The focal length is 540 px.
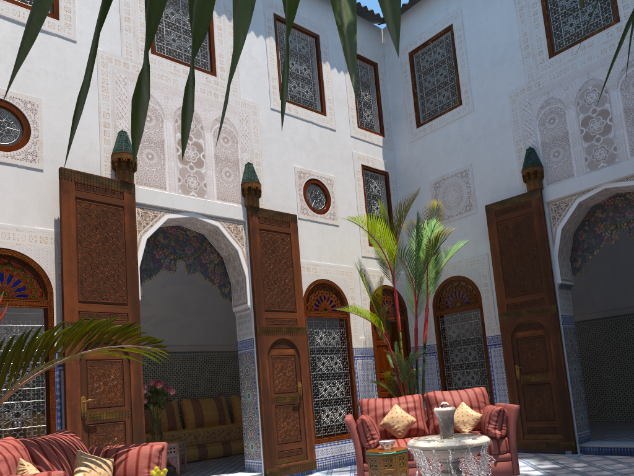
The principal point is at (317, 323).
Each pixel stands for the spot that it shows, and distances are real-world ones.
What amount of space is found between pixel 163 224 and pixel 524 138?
3611 millimetres

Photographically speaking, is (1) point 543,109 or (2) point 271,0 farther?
(2) point 271,0

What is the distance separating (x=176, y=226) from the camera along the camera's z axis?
16.1 ft

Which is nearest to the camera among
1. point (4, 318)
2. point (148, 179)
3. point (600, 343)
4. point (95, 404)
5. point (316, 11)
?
point (95, 404)

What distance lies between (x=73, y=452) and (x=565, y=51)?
212 inches

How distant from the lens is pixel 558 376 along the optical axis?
16.5ft

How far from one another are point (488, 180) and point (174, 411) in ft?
14.6

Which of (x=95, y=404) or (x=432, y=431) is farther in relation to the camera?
(x=432, y=431)

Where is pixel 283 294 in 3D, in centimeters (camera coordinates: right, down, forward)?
(-32, -28, 516)

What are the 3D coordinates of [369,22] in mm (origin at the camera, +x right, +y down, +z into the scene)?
(652, -3760, 6764)

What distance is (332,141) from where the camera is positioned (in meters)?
6.01

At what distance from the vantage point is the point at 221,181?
4.96m

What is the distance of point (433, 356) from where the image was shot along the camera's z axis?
20.4 feet

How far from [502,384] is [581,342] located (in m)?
2.34

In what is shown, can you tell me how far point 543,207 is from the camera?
5.20 metres

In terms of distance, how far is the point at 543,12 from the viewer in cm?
530

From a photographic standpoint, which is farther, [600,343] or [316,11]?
[600,343]

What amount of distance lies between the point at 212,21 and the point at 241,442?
4536mm

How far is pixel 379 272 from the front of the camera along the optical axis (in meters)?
6.19

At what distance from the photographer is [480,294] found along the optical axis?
5.77m

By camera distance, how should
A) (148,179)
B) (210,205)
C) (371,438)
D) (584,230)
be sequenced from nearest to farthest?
(371,438), (148,179), (210,205), (584,230)

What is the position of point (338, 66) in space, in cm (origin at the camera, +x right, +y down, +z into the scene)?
(25, -297, 627)

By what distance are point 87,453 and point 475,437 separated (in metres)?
2.08
